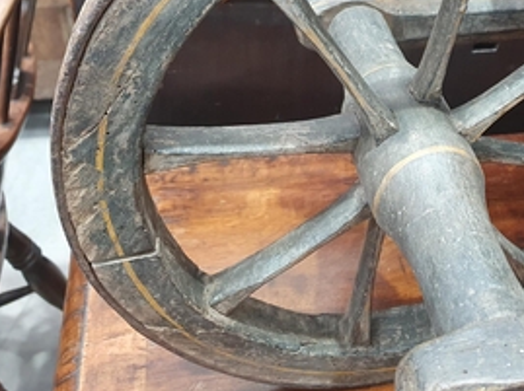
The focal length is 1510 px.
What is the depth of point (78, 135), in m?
0.878
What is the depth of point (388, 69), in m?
0.995
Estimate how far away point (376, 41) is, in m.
1.020
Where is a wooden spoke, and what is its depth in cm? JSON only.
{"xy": [246, 141], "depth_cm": 96.4}
